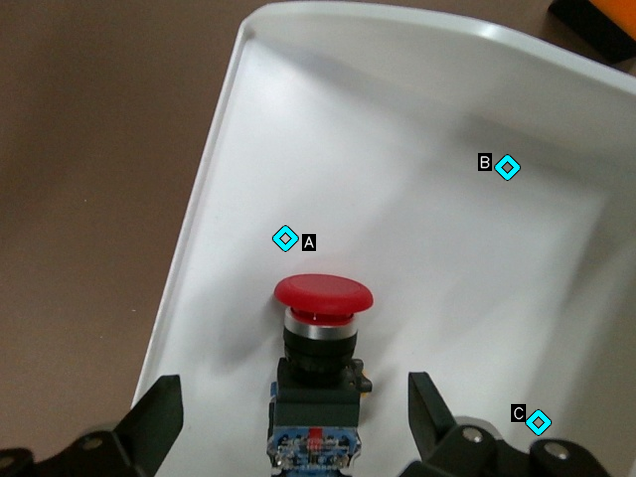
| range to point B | 6.6 inches |
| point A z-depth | 6.4 inches |
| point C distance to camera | 7.3 inches |
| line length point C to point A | 5.9 inches |
